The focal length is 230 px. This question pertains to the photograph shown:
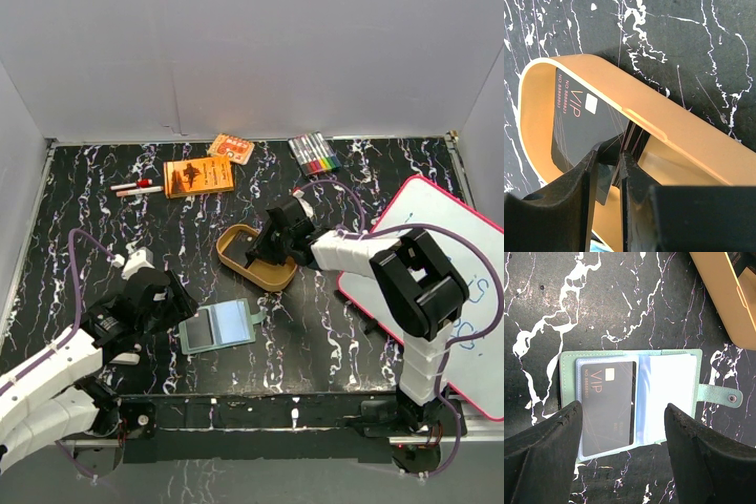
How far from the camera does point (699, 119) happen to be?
0.120 meters

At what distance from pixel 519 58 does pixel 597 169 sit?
14.9 centimetres

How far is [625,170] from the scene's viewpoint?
0.341 feet

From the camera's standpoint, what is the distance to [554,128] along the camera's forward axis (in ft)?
0.561

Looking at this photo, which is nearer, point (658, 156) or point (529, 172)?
point (658, 156)

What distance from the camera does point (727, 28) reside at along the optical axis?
0.110 metres

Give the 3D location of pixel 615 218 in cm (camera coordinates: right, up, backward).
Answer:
(-1.0, -6.8, -16.6)

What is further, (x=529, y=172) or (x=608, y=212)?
(x=529, y=172)

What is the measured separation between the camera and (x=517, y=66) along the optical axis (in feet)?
0.741

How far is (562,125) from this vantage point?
0.539 ft

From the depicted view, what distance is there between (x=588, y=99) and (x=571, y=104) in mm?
18

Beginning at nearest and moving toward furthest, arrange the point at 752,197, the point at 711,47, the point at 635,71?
the point at 752,197, the point at 711,47, the point at 635,71

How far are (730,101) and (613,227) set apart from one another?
11.4cm

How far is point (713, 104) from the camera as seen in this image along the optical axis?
0.125 metres

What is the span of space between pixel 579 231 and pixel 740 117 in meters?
0.095

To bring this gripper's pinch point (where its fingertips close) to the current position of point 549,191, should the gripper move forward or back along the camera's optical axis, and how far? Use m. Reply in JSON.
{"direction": "back", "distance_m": 0.071}

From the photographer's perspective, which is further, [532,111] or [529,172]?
[529,172]

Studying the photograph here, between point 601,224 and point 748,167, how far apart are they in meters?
0.107

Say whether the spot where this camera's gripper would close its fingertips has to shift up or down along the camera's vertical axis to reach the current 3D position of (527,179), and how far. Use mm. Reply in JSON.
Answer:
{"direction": "down", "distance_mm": 54}

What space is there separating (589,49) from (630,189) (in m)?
0.117

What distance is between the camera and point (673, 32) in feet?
0.410

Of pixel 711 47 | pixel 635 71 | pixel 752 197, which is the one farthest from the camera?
pixel 635 71

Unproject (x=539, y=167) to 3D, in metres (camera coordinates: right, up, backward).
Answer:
(-0.074, -0.033, -0.180)

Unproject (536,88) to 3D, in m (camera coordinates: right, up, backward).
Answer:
(-0.065, 0.026, -0.156)

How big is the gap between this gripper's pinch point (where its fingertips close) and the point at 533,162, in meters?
0.071

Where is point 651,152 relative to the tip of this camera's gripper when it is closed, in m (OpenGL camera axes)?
(0.029, 0.001, -0.007)

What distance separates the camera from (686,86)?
131 mm
